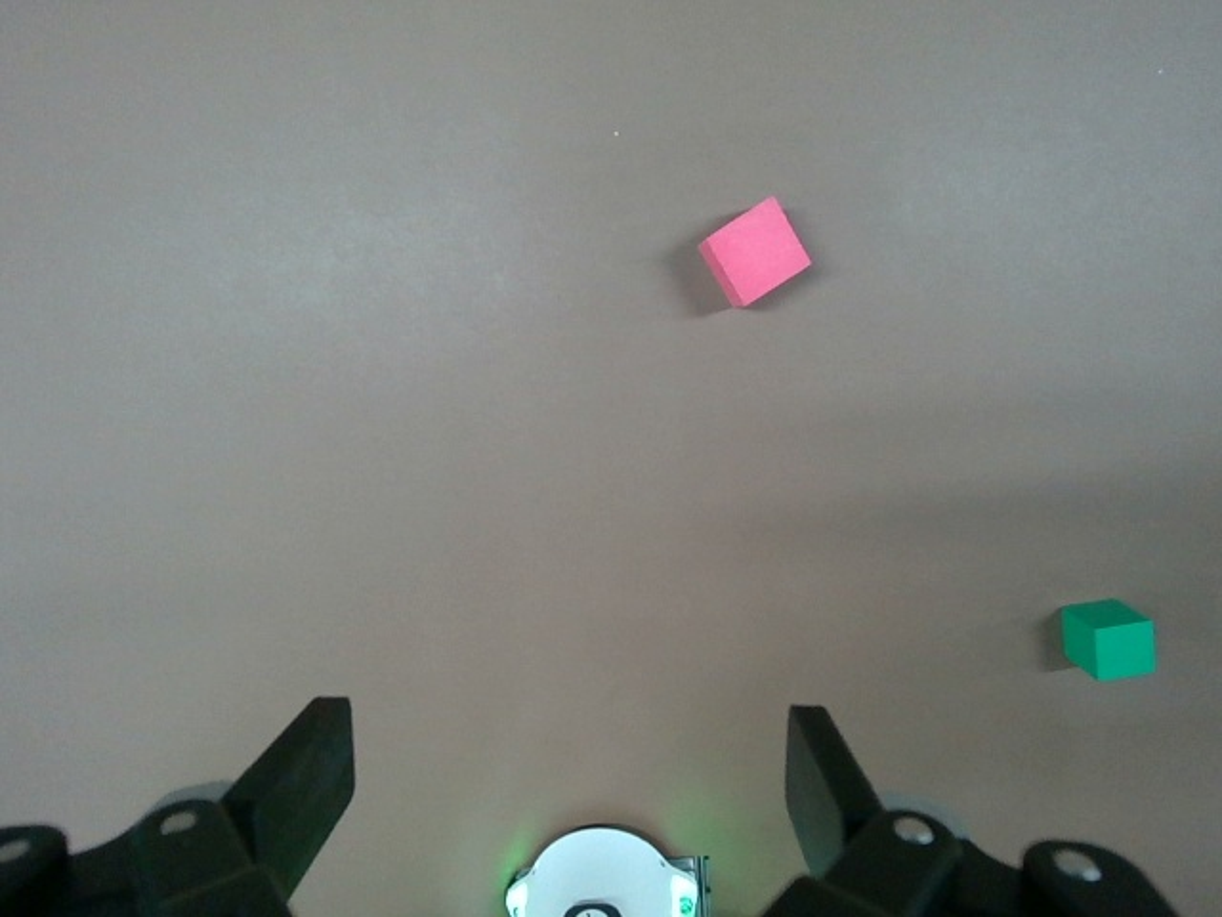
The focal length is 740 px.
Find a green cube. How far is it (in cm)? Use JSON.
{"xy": [1110, 639], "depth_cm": 62.6}
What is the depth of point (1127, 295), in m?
0.615
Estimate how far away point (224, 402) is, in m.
0.640
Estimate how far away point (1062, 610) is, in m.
0.671
